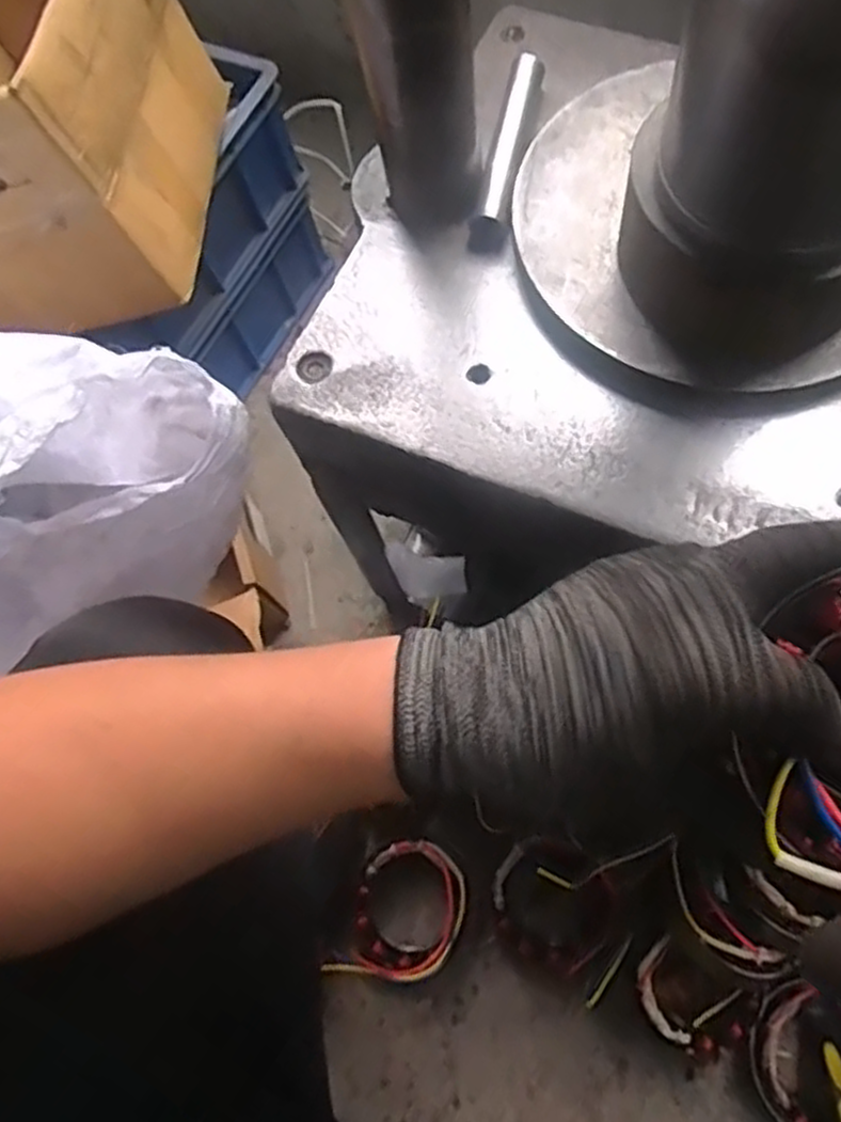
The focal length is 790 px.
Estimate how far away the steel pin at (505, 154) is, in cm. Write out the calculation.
Edges: (535, 55), (481, 254)
Actual size ≈ 14.1 cm
Size in the image = √((535 − 481)² + (254 − 55)²) = 206 px
Distance from the camera = focal length × actual size ÷ size in the image = 790 × 14.1 ÷ 206 = 54.1 cm
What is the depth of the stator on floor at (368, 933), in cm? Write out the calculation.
Edges: (437, 843), (378, 981)
Actual size ≈ 13.8 cm
Size in the image = √((437 − 378)² + (981 − 843)²) = 150 px
Distance from the camera = focal length × actual size ÷ size in the image = 790 × 13.8 ÷ 150 = 72.7 cm
